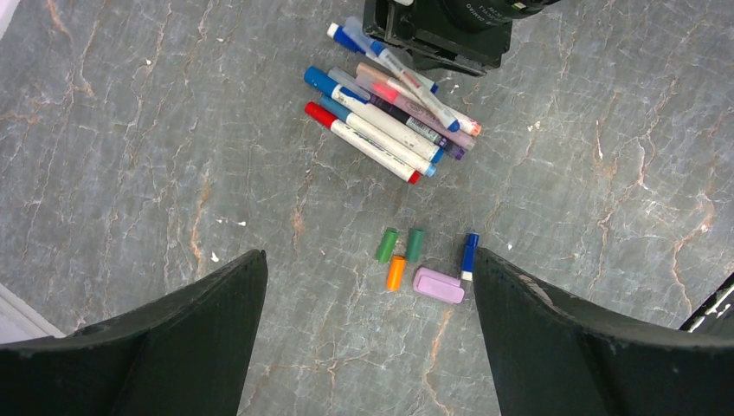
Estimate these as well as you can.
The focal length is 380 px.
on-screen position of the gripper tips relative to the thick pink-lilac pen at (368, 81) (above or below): below
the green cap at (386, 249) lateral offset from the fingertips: right: 1.5 cm
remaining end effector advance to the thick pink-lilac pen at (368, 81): 21.8 cm
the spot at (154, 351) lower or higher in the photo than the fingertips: lower
